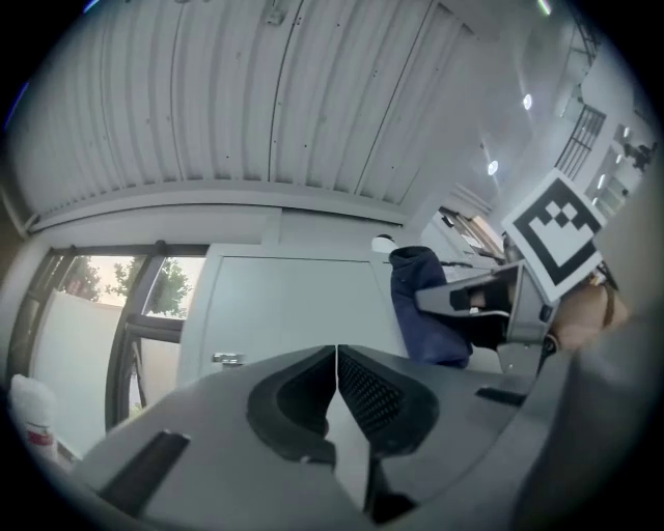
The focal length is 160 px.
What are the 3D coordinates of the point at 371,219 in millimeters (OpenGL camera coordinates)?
(332, 431, -1368)

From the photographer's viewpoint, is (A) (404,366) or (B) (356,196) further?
(B) (356,196)

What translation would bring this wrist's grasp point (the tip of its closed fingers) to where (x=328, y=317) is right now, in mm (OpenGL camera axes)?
(-17, -17, -99)

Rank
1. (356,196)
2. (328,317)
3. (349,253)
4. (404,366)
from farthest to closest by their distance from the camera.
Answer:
(356,196), (349,253), (328,317), (404,366)

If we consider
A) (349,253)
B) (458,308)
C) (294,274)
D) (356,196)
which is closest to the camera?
(458,308)

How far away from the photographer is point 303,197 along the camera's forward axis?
106.3 centimetres

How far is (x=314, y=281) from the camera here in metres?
0.240

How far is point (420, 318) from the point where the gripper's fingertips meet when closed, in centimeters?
10.7

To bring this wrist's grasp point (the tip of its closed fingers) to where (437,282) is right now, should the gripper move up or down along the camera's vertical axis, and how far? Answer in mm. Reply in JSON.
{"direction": "up", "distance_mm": 35}

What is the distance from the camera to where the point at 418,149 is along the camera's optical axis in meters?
1.025

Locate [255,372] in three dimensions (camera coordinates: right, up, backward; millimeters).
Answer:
(-38, -50, -61)

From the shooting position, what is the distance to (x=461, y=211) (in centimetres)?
396.8

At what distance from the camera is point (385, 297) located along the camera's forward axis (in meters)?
0.256

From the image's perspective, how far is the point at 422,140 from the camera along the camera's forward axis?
3.157 ft

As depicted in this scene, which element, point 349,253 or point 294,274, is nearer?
point 294,274

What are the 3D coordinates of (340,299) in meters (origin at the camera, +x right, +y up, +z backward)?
(0.008, -0.049, -0.232)

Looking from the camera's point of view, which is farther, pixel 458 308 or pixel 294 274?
pixel 294 274

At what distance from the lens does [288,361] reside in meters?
0.076

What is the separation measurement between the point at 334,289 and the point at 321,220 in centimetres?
99.9

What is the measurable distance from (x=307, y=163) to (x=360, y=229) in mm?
651

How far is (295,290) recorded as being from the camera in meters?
0.221

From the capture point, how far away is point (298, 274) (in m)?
0.240

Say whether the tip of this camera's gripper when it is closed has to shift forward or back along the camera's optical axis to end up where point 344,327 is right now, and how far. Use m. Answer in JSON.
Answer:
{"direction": "forward", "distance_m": 0.096}

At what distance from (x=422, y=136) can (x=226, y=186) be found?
60.68 inches

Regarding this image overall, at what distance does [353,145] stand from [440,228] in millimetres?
1496

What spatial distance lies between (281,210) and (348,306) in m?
1.047

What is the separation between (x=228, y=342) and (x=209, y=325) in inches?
1.39
